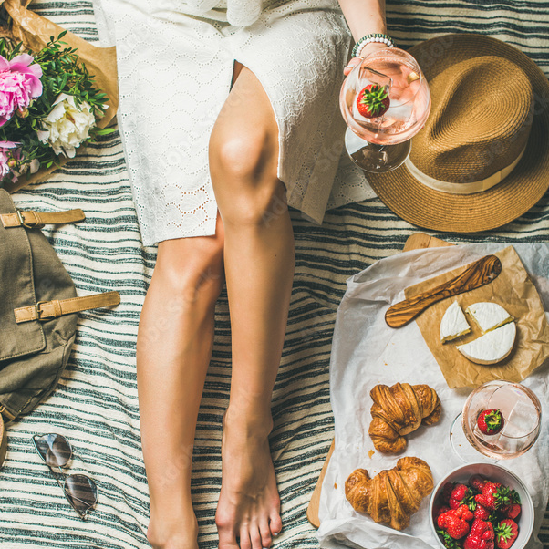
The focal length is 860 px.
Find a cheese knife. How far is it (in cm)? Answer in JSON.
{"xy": [445, 290], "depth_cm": 134.5}
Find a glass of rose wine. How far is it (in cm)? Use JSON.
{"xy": [383, 108], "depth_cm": 103.5}
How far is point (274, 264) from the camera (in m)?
1.21
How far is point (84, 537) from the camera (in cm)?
131.3
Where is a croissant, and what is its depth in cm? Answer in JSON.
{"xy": [390, 492], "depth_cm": 123.7}
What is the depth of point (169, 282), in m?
1.26
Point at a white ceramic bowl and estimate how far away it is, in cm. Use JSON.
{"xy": [493, 477], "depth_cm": 122.9}
